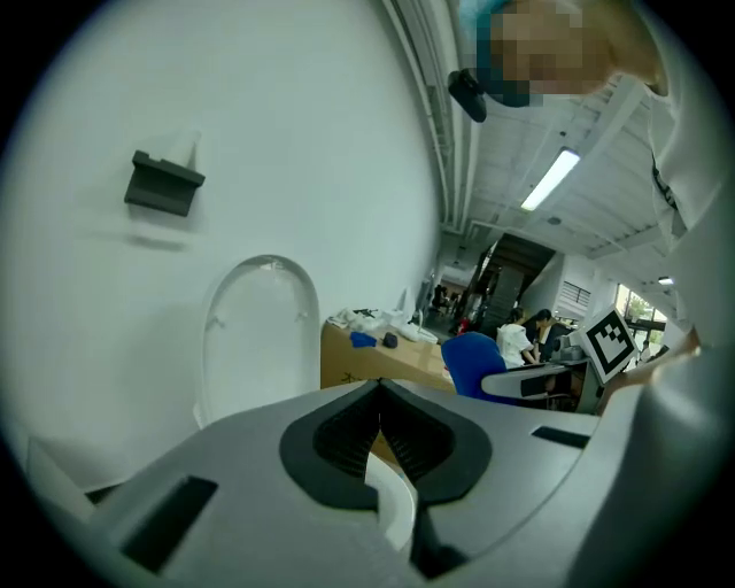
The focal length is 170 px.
The point at [279, 355] or the point at [346, 311]: which one is nearer the camera? Answer: The point at [279, 355].
The point at [269, 299] — depth? (in metres) Answer: About 0.424 m.
Depth reading at the point at [510, 377]? (in metres) Answer: About 0.157 m.
Find the distance between the point at [502, 183] and the camera. (in metres) Answer: About 1.832 m.
